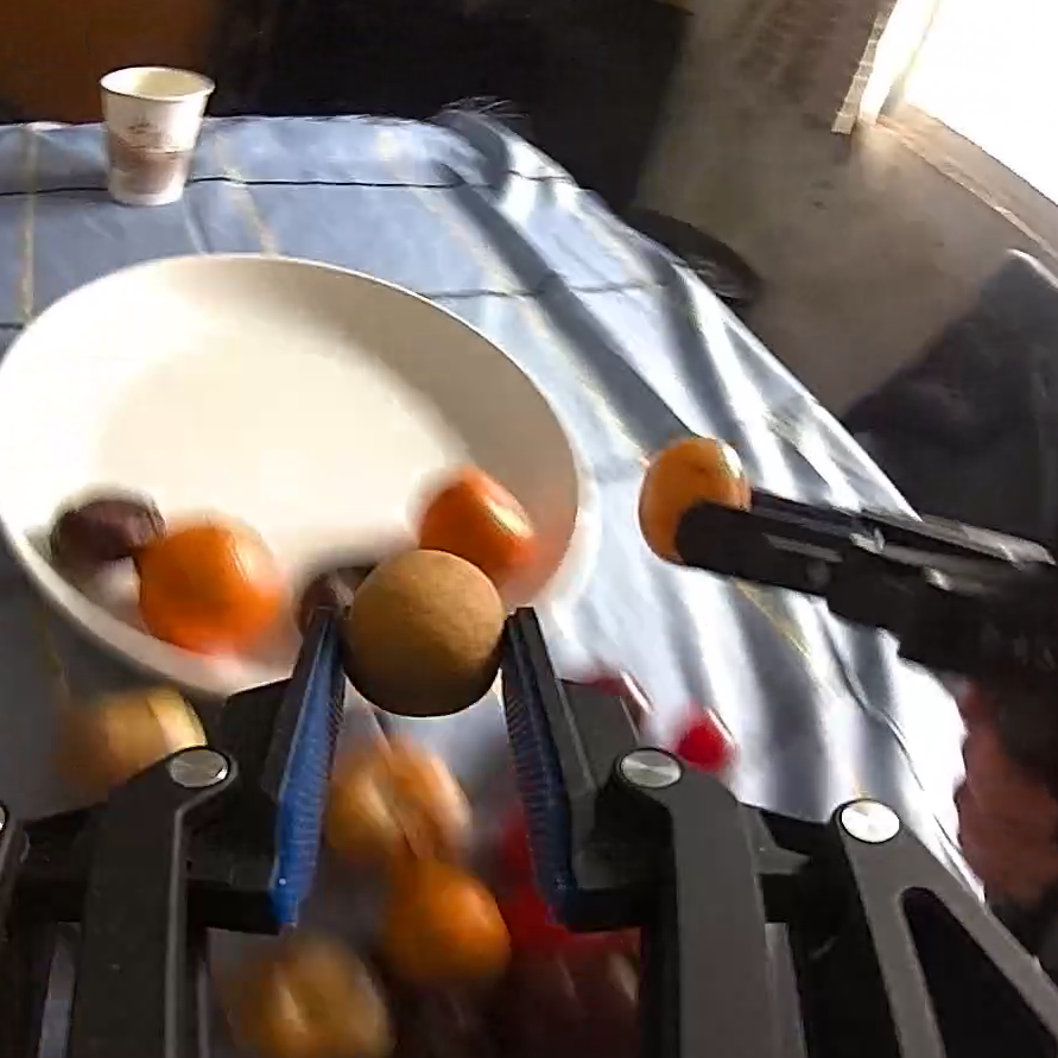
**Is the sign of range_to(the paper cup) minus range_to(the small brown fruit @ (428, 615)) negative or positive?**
positive

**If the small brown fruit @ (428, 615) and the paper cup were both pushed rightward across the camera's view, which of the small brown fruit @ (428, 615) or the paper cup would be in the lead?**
the small brown fruit

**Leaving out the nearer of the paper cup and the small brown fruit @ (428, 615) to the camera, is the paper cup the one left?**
yes

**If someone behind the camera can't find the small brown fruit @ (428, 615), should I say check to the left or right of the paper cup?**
right

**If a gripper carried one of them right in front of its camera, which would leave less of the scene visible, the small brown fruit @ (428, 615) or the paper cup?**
the paper cup

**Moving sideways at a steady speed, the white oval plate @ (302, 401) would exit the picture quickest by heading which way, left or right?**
left

